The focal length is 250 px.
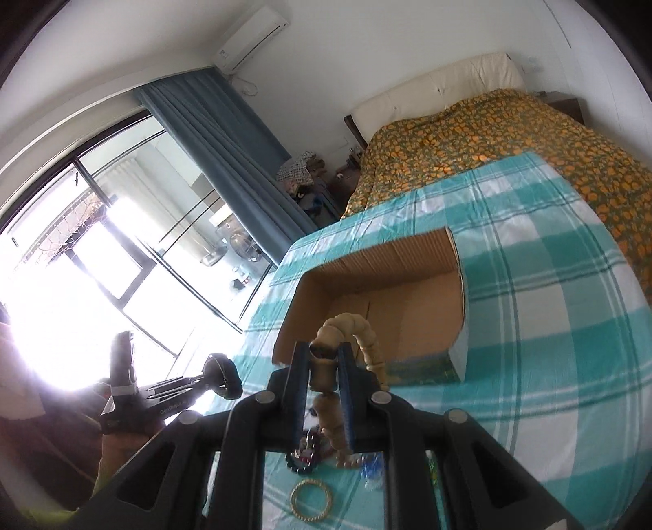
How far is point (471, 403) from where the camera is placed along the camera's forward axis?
222mm

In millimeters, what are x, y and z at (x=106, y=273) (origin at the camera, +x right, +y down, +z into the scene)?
(-2573, -101, 2175)

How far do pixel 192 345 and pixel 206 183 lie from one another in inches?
78.76

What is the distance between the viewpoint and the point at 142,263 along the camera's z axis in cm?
257.6

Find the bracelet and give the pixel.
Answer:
(358, 338)

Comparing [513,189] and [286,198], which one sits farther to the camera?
[286,198]

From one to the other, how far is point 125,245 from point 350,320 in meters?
3.361

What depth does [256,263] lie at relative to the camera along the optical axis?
9.385ft

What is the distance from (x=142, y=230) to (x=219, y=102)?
5.888ft

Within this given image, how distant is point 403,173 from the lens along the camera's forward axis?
1529 mm

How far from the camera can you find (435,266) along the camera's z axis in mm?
375

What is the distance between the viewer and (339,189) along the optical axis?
2.470 metres

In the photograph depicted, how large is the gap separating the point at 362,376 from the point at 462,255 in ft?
1.223

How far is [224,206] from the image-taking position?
8.503 ft

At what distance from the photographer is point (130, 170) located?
7.601 ft

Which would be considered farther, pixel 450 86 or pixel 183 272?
pixel 183 272

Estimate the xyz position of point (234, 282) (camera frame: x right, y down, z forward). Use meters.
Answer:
(-1.177, 0.002, 3.269)

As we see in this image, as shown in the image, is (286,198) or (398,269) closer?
(398,269)

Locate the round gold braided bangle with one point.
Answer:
[312, 499]
